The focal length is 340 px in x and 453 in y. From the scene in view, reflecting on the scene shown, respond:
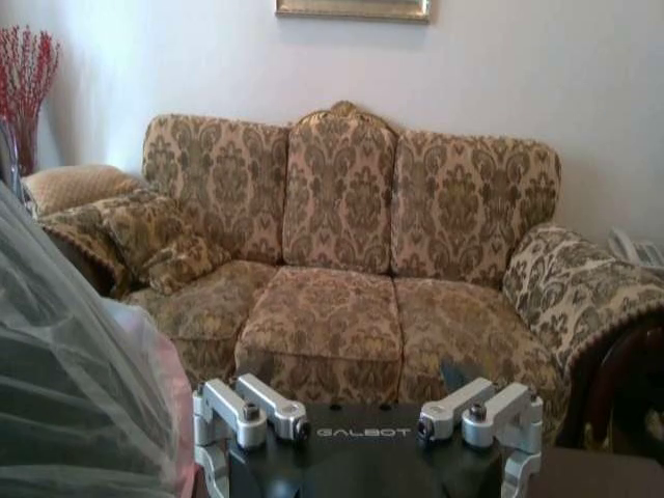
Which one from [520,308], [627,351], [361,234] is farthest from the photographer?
[361,234]

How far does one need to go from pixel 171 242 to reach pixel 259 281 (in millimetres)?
392

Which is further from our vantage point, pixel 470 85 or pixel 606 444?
pixel 470 85

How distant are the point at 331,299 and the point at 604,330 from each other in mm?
890

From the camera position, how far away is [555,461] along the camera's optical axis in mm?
701

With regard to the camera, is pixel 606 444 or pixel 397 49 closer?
pixel 606 444

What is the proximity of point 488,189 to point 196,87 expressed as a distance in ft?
5.339

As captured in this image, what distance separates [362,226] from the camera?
1649 millimetres

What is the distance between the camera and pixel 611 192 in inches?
71.33

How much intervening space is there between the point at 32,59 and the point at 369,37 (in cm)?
191.9

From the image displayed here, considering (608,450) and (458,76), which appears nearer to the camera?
(608,450)

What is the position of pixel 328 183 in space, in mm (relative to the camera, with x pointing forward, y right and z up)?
(1656, -30, 259)

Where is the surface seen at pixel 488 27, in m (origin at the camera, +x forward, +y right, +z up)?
(1.724, 0.790, 0.871)

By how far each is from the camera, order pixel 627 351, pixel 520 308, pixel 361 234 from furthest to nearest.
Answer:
pixel 361 234
pixel 520 308
pixel 627 351

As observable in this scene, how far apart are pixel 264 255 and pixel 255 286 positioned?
0.247 metres

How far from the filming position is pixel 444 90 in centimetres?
180.5

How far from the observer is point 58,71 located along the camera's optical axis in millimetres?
1997

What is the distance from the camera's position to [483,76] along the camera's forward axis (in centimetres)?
176.9

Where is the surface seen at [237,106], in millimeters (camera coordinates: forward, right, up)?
(1932, -559, 633)

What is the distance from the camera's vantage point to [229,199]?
1.686m

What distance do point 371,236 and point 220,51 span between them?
3.798ft

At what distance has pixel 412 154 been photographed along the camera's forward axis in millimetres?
1610

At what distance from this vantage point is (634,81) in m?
1.702
